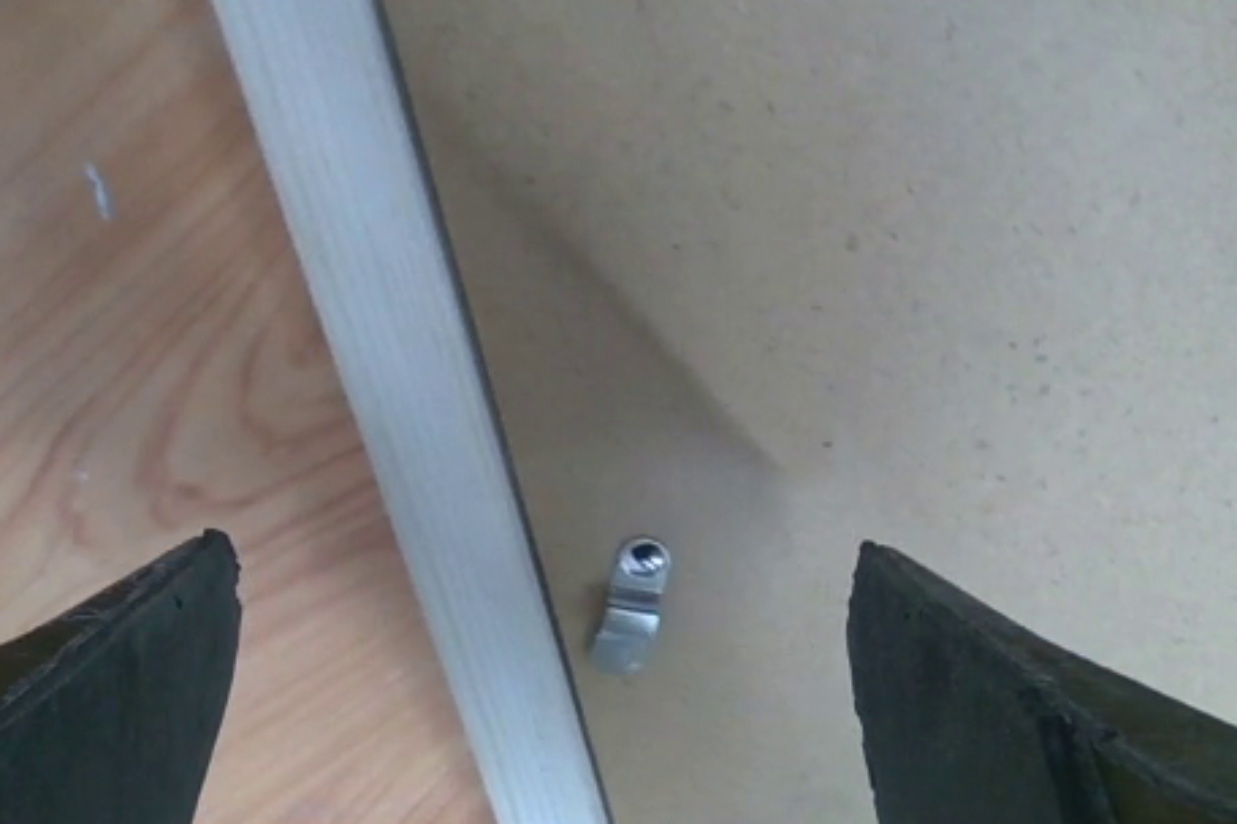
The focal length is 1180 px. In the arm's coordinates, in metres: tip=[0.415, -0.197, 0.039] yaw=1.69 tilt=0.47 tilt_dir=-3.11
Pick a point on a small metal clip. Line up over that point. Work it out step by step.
Small metal clip: at (644, 562)
Where the gripper would land: (531, 472)
Offset right in the image ~ 0.018 m
Offset up in the image ~ -0.017 m
Image right, in the arm's axes = (cos(yaw), sin(yaw)) = (cos(1.69), sin(1.69)) = (-0.119, 0.993)
Image up, in the arm's axes = (-sin(yaw), cos(yaw)) = (-0.993, -0.119)
Move = offset right * image right + offset up * image up = 0.018 * (-0.119, 0.993) + (-0.017) * (-0.993, -0.119) = (0.015, 0.020) m
Target = tip + move = (0.415, -0.197) + (0.015, 0.020) = (0.430, -0.177) m
Length of the move = sqrt(0.015**2 + 0.020**2) = 0.025 m
Lined up before moving (within 0.02 m)? 0.025 >= 0.02, so no
